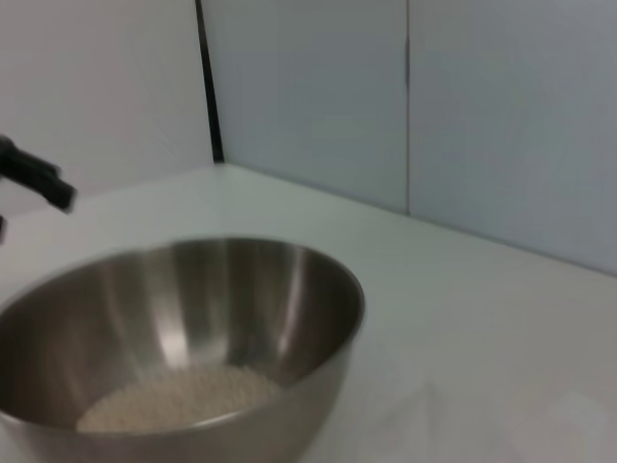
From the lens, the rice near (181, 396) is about 427 millimetres away.
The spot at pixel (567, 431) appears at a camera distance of 379 millimetres.
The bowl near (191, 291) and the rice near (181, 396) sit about 77 millimetres from each other.
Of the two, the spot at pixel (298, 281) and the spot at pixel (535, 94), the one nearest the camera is the spot at pixel (298, 281).
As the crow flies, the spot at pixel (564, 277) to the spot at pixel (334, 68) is 360 millimetres.
